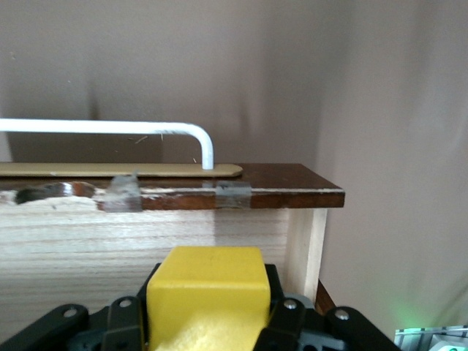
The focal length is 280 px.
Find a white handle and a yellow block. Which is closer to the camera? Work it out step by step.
White handle: at (9, 124), depth ≈ 16.8 cm
Yellow block: at (208, 292), depth ≈ 11.7 cm
Compare the depths: 11.7 < 16.8
Answer: yellow block
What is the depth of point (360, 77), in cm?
33.5
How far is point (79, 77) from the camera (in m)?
0.31
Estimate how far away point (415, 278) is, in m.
0.43
